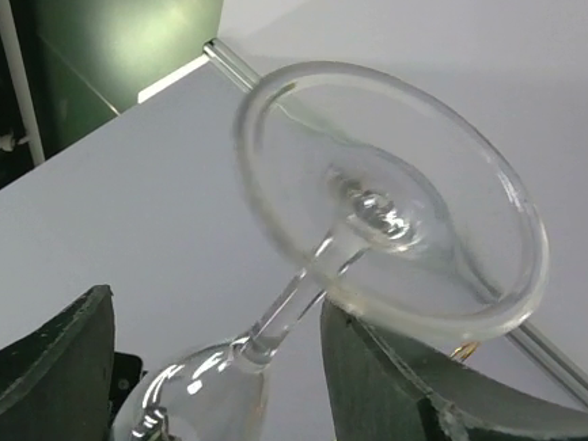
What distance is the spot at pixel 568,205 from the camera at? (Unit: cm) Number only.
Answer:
76.6
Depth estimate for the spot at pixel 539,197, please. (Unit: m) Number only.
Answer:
0.788
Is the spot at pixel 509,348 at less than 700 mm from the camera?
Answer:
no
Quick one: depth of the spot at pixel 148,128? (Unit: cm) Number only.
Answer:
97.3
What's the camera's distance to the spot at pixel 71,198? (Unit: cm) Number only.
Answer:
88.0
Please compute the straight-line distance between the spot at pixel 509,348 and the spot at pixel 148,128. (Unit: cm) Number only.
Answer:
67.1
